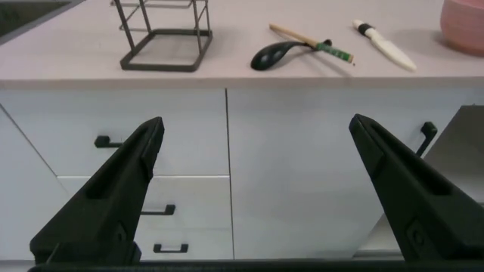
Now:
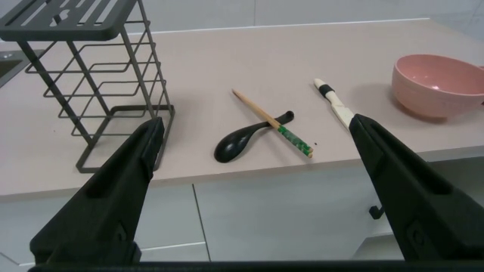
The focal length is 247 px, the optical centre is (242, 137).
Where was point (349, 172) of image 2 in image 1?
[387, 99]
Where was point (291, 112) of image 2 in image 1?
[329, 41]
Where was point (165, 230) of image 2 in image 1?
[192, 153]
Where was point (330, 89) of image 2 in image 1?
[370, 27]
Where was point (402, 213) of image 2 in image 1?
on the gripper
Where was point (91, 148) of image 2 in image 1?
[133, 55]
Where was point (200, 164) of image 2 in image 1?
[235, 70]
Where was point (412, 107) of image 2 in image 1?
[463, 40]
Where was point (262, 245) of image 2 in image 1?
[285, 192]
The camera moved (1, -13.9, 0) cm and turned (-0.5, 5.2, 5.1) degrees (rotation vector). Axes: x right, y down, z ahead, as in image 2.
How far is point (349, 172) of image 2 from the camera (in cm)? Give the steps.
Same point in image 1: (387, 99)
Lens distortion: small
Without the rotation = (387, 99) rotated by (0.5, -5.2, -5.1) degrees = (355, 87)
Disparity in y = 87 - 172 = -85 px
Pixels from centre = 87 - 137 = -50 px
Depth = (focal length × move down - pixels from centre × move ahead) / disparity = (247 × (-13.9) - (-50) × 0) / (-85) = (-3433.3 - 0) / (-85) = -3433.3 / (-85) = 40.4 cm
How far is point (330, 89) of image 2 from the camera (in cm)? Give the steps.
Same point in image 1: (370, 27)
Lens distortion: small
Without the rotation = (370, 27) rotated by (0.5, -5.2, -5.1) degrees = (333, 19)
Disparity in y = 19 - 89 = -70 px
Pixels from centre = 19 - 137 = -118 px
Depth = (focal length × move down - pixels from centre × move ahead) / disparity = (247 × (-13.9) - (-118) × 0) / (-70) = (-3433.3 - 0) / (-70) = -3433.3 / (-70) = 49.0 cm
